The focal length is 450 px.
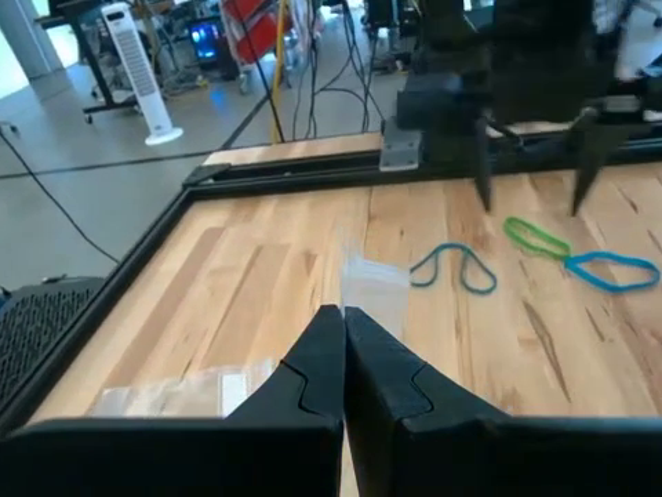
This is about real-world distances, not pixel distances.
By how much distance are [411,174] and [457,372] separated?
0.312 m

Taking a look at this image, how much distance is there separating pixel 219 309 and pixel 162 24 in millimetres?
4812

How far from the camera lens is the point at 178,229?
60.4 centimetres

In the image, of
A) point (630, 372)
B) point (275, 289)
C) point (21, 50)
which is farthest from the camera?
point (21, 50)

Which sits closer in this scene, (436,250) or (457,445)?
(457,445)

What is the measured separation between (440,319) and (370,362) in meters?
0.330

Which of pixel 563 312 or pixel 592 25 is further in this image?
pixel 563 312

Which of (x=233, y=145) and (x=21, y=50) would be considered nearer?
(x=233, y=145)

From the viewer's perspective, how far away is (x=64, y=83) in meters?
4.915

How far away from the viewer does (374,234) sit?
0.514 meters

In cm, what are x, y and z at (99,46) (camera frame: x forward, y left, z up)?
(391.9, 210.4, 184.0)

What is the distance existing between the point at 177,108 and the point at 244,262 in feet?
13.191

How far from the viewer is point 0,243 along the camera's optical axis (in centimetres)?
238.8

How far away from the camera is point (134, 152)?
324.8cm

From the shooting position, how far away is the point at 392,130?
26.45 inches

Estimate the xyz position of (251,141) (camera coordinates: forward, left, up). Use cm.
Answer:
(299.1, 53.9, 72.0)

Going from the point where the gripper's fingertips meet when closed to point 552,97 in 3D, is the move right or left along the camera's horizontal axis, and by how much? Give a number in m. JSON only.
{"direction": "right", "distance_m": 0.121}

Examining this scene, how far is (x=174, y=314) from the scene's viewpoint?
456 mm

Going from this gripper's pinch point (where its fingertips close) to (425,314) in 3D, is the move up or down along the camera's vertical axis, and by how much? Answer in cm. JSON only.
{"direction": "down", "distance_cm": 3.8}

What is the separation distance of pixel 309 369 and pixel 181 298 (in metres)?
0.437

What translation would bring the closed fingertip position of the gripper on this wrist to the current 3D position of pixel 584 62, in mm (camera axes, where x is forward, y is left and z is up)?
(138, -133, 120)

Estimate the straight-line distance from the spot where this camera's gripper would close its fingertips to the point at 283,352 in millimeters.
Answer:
291

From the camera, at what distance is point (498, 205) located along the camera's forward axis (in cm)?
51.8

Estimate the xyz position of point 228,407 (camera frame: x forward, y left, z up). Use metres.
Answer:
(0.348, 0.082, -0.126)

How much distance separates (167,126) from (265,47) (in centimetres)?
107.4

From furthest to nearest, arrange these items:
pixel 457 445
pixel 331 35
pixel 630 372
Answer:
pixel 331 35
pixel 630 372
pixel 457 445

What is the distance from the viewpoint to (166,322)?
0.448 metres
